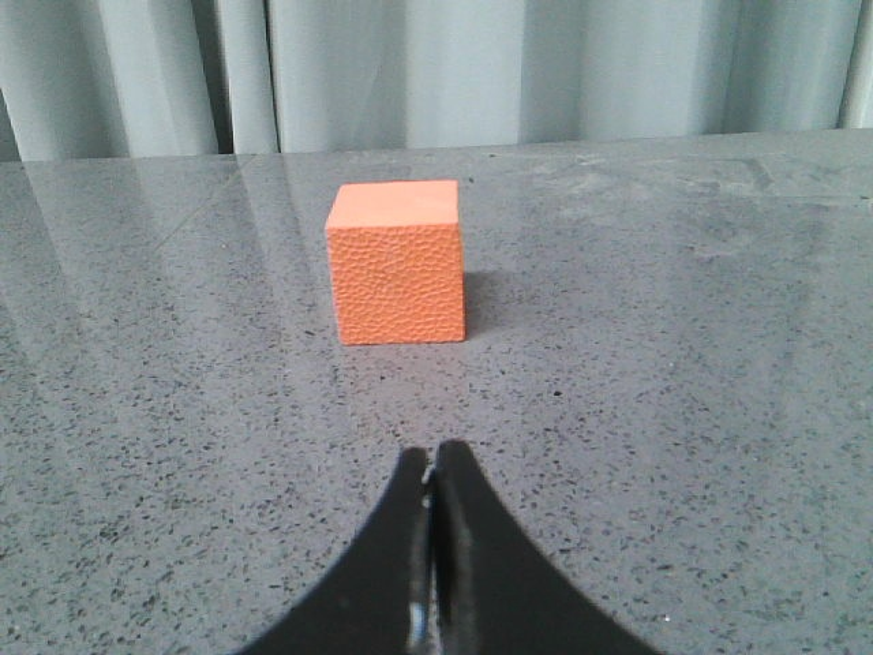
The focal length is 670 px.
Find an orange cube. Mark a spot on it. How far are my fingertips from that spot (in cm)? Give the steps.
Where the fingertips would meet: at (449, 496), depth ≈ 11.7 cm
Orange cube: at (396, 258), depth ≈ 29.7 cm
Ahead = object depth − fingertip depth = 29.7 − 11.7 = 18.0 cm
Right of the fingertips ≈ -1.9 cm
Down from the fingertips ≈ -5.5 cm
Distance = √(ahead² + right² + down²) = √(18.0² + (-1.9)² + (-5.5)²) = 18.9 cm
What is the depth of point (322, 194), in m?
0.535
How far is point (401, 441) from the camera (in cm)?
25.2
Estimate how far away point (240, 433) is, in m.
0.262
